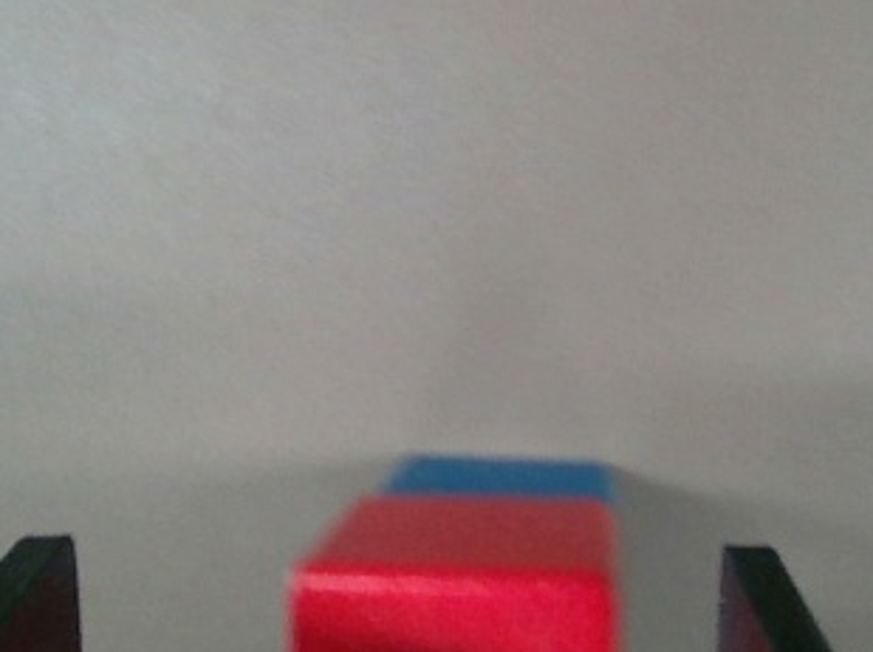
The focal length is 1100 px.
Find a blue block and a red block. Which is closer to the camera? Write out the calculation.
Blue block: pixel (509, 478), depth: about 24.5 cm
Red block: pixel (453, 619), depth: about 16.7 cm
Comparison: 16.7 < 24.5
Closer to the camera: red block
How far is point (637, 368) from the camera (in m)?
0.257
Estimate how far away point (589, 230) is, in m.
0.260
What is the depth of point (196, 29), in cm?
27.4
